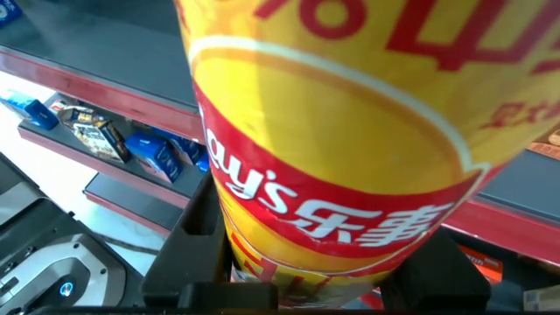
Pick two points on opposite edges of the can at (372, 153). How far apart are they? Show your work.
Physical size ~ 5.6 cm
Opposite edges: (208, 153), (515, 153)
Apparent size = 515 - 208 = 307 px
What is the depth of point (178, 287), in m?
0.07
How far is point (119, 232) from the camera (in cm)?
126.3
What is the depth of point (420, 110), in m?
0.04
